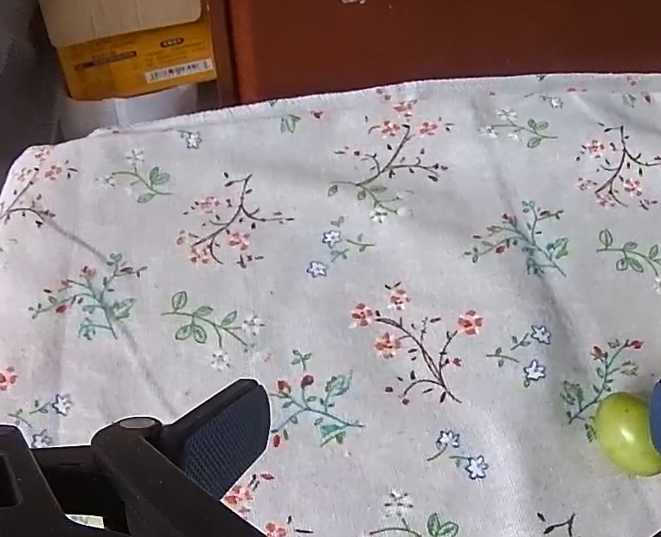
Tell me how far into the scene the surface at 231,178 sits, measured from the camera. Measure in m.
Maybe 0.324 m.
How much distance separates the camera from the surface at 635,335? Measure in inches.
I'd say 10.3 in.
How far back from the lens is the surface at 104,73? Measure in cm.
I'd say 47.3 cm.
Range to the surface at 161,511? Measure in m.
Estimated at 0.078 m.
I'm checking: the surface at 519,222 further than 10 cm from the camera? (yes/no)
Yes.
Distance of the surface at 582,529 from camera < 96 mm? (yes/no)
No.
